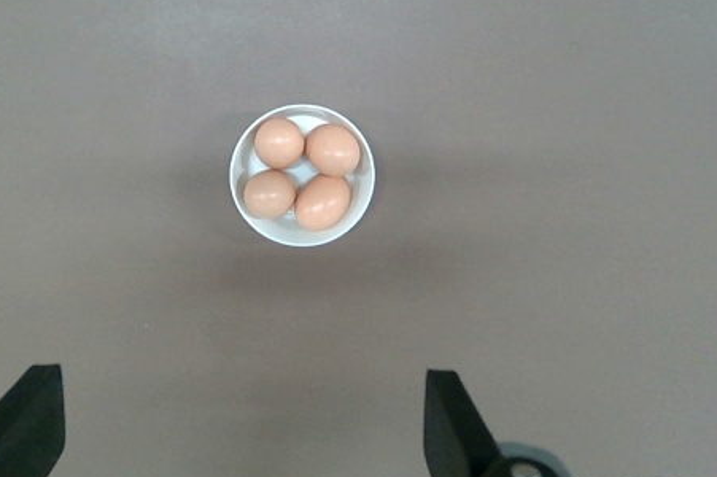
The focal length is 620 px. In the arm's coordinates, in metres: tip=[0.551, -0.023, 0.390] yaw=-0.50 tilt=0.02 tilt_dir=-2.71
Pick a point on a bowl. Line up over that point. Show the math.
Bowl: pixel (302, 175)
Spot straight below the gripper: (277, 174)
Error right in the image ≈ 0.020 m
Error up in the image ≈ -0.004 m
Image right, in the arm's axes = (cos(yaw), sin(yaw)) = (cos(-0.50), sin(-0.50)) = (0.878, -0.479)
Image up, in the arm's axes = (-sin(yaw), cos(yaw)) = (0.479, 0.878)
Move = error right · image right + error up · image up = 0.020 · (0.878, -0.479) + (-0.004) · (0.479, 0.878) = (0.016, -0.013) m
New position = tip + move = (0.551, -0.023) + (0.016, -0.013) = (0.567, -0.036) m
Length of the move = √(0.016² + (-0.013)²) = 0.021 m
Lined up before moving (within 0.02 m)? 0.021 ≥ 0.02, so no
